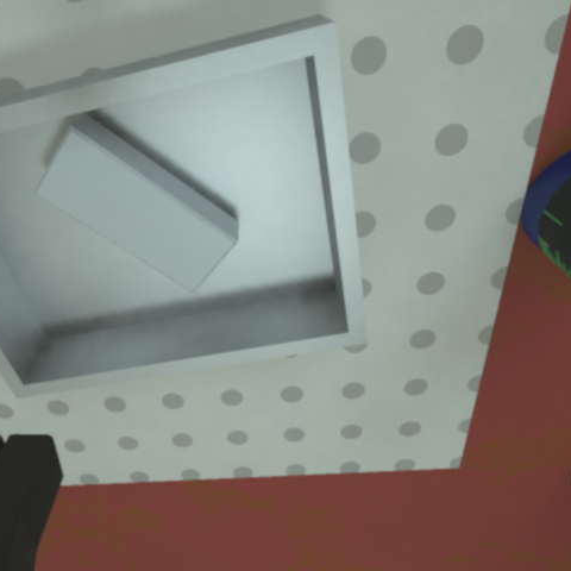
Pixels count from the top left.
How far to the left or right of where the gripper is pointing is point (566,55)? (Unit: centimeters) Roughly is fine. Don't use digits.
Sixteen centimetres right

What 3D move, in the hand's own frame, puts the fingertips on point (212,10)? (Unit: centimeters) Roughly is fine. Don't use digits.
Three centimetres right, seven centimetres up, fourteen centimetres forward

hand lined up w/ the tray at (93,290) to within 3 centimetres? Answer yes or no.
No

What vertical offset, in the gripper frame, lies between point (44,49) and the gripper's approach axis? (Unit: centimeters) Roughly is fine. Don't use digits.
Five centimetres up

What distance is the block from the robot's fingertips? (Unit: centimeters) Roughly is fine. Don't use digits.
Twelve centimetres

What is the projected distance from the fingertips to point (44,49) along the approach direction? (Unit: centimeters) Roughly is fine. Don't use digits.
Fourteen centimetres

